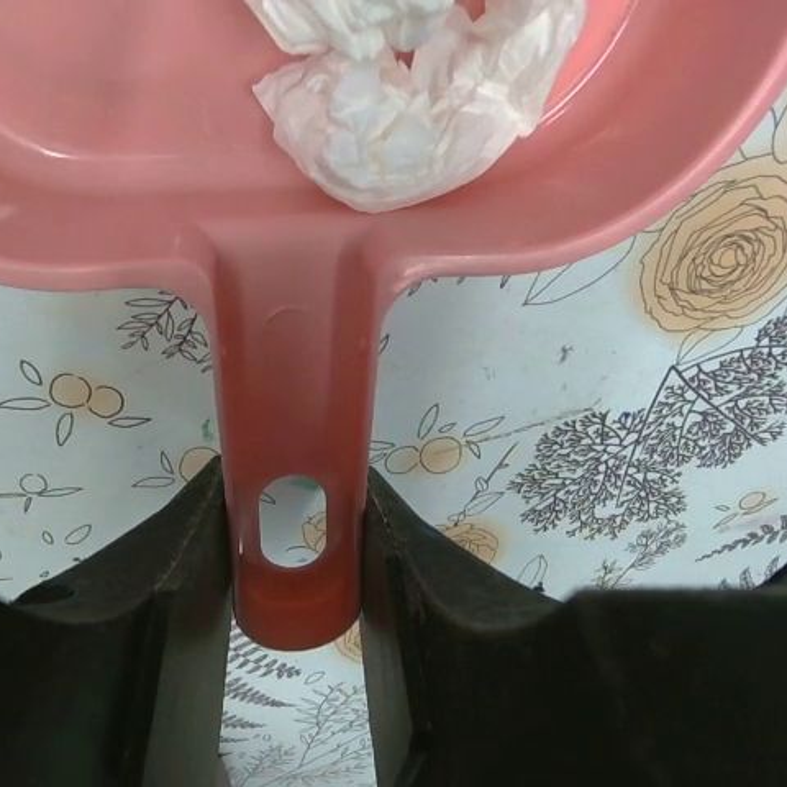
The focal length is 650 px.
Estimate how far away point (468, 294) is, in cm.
13.7
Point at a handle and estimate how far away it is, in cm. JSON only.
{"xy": [299, 310], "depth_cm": 10.3}
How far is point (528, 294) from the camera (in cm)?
13.8
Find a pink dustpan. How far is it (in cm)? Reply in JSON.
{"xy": [31, 143], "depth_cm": 10.7}
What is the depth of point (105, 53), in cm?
10.1
